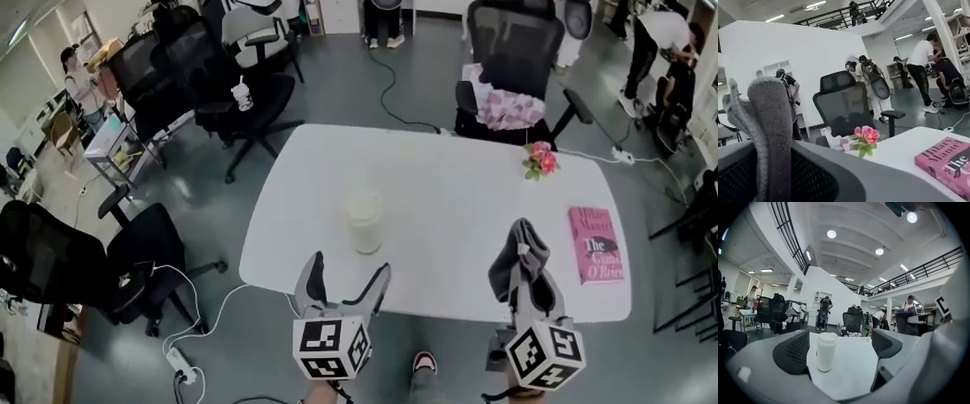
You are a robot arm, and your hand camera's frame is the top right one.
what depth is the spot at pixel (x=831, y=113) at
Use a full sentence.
The z-distance from the camera to the spot at pixel (x=831, y=113) is 1.35 meters.
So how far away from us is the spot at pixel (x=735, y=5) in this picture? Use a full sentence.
Measured from the camera, the spot at pixel (x=735, y=5) is 4.01 meters away.
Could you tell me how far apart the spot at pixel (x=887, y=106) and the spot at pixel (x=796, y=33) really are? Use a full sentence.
From the spot at pixel (x=887, y=106) to the spot at pixel (x=796, y=33) it is 2.79 meters.
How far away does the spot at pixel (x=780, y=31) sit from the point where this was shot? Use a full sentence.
Along the camera's viewing axis, the spot at pixel (x=780, y=31) is 3.11 meters out.
